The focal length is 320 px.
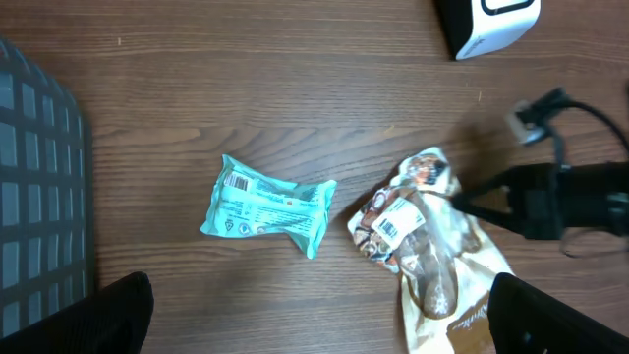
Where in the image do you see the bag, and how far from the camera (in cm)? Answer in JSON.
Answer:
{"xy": [423, 236], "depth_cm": 36.9}

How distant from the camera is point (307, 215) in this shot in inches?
12.89

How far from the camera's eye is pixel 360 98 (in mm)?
383

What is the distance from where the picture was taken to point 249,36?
0.368 meters

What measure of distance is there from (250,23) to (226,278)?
290mm

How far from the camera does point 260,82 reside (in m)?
0.366

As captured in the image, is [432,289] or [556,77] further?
[556,77]

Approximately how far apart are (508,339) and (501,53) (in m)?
0.443

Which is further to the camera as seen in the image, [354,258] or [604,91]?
[604,91]

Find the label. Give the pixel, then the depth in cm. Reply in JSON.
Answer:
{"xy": [394, 218], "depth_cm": 35.7}

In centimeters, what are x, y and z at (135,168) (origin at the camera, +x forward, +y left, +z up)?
(33.8, 19.3, 1.0)

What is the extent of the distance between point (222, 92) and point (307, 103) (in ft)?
0.315

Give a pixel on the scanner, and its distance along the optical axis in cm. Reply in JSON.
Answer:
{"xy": [488, 23], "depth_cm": 34.9}

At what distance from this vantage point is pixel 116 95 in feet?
1.116

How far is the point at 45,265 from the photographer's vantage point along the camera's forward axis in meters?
0.238

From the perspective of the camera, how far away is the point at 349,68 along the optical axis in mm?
384

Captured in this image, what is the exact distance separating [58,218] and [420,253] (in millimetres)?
355

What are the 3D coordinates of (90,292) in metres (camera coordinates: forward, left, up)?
(0.312, 0.223, -0.113)

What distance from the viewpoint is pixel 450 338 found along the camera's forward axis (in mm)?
377

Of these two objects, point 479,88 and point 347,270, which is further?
point 479,88
